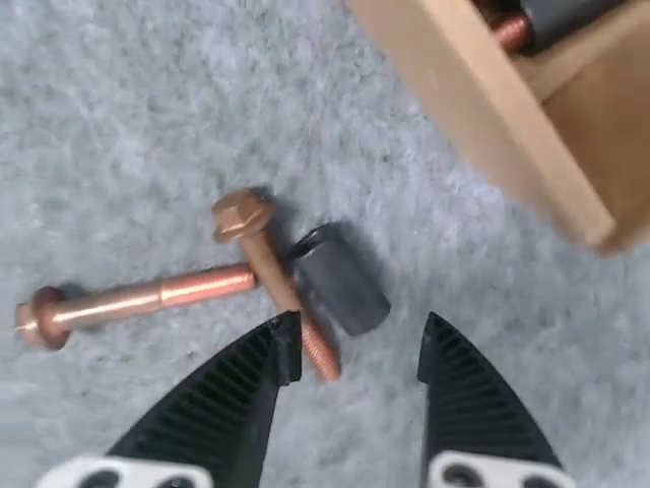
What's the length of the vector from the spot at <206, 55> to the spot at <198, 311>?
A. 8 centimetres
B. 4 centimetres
A
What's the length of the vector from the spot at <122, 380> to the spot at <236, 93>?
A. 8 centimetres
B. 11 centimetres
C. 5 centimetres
B
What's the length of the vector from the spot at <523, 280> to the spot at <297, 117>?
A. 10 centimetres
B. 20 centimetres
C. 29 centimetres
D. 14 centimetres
A
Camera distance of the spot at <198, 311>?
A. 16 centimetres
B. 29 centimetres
A
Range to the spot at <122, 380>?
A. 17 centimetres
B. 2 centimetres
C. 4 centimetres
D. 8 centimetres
A
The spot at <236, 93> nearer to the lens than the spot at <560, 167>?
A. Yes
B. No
B
